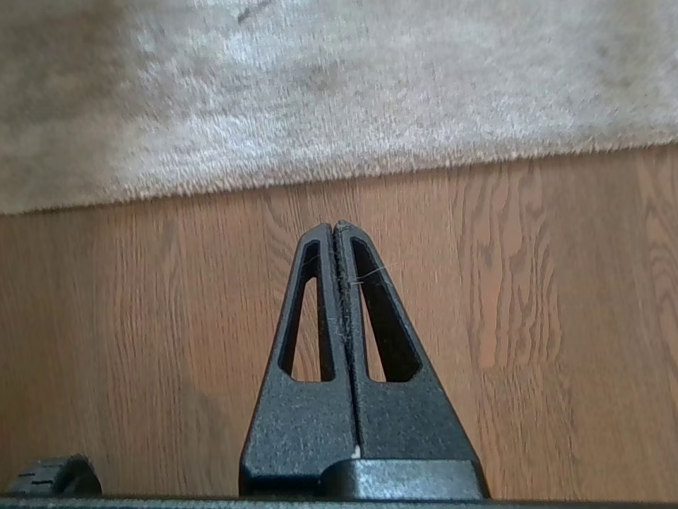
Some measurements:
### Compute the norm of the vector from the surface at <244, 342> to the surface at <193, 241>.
15.5 centimetres.

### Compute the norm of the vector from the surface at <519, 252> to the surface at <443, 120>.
20.3 centimetres.

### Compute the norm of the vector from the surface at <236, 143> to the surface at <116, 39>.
23.0 centimetres.

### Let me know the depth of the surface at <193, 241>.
60.6 centimetres.

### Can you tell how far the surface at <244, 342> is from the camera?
59.9 centimetres.

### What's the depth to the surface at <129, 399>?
58.6 centimetres.

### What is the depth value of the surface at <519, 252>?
62.6 centimetres.

